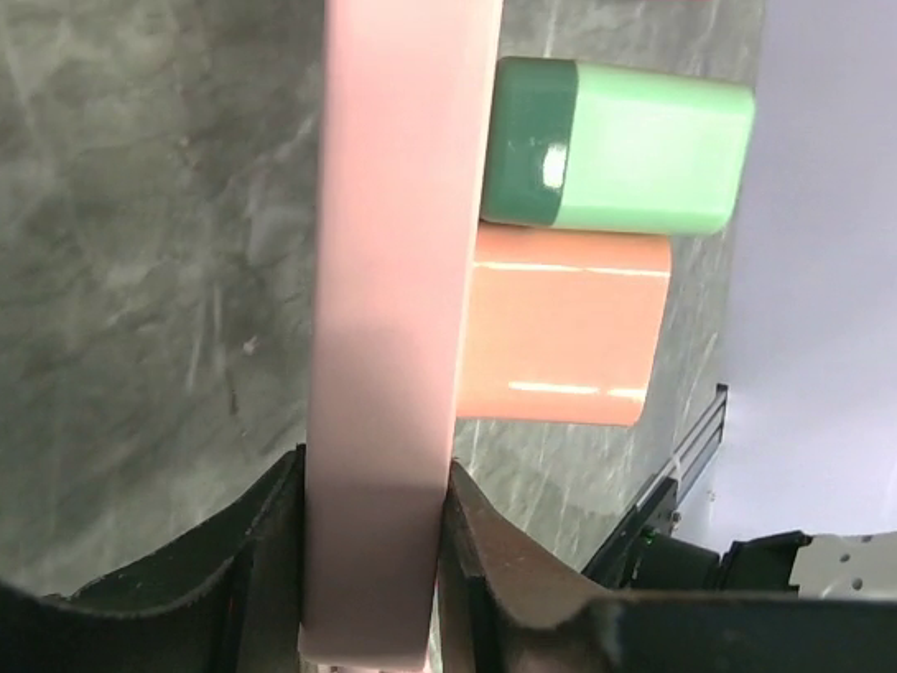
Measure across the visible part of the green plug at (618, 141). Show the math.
Actual size ≈ 2.6 cm
Edge pixels: (610, 231), (626, 69)
Size in the image = √((626 - 610)² + (231 - 69)²) = 163 px
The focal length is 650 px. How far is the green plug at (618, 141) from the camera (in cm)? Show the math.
Depth = focal length × actual size / size in the image = 650 × 2.6 / 163 = 10.4 cm
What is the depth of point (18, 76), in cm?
12.9
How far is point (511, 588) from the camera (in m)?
0.08
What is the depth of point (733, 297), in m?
0.67
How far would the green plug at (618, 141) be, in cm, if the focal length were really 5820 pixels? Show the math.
Depth = focal length × actual size / size in the image = 5820 × 2.6 / 163 = 92.8 cm
